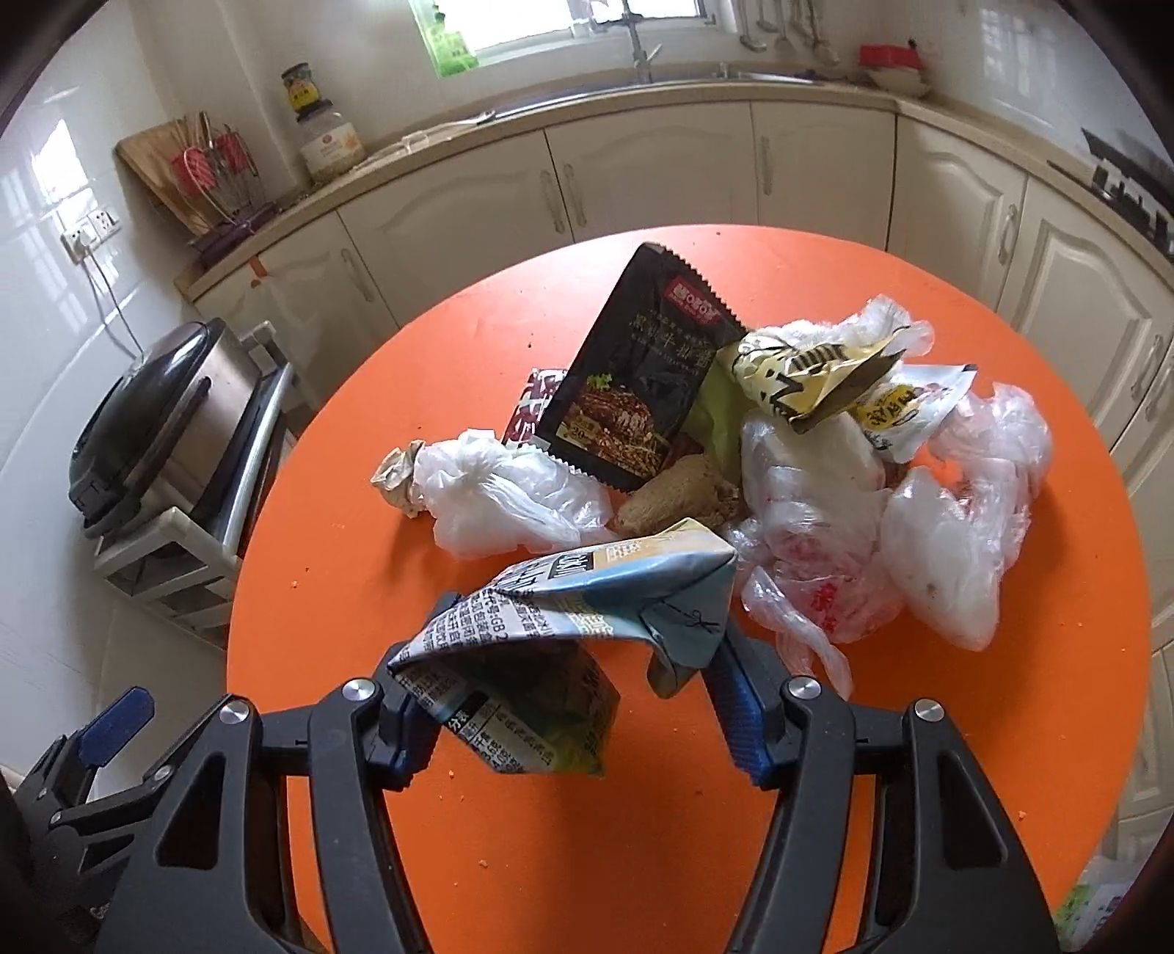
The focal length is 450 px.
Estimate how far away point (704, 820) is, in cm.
11.2
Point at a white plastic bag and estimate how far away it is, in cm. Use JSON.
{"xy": [495, 498], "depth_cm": 16.5}
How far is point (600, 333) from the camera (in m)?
0.155
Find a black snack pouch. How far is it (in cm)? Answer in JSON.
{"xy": [613, 419], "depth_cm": 16.5}
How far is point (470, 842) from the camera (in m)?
0.121
